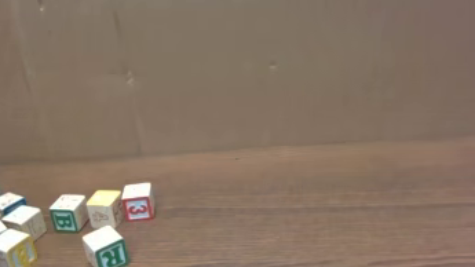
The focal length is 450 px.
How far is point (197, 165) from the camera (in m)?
0.602
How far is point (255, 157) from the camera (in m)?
0.601
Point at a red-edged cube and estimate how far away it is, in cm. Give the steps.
Location: (138, 197)
Edge pixels: (136, 183), (140, 219)
Apparent size = √((140 - 136)² + (219 - 183)²) = 36 px
True size ≈ 3.9 cm
Depth = focal length × true size / apparent size = 450 × 3.9 / 36 = 48.8 cm
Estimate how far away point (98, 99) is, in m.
0.627
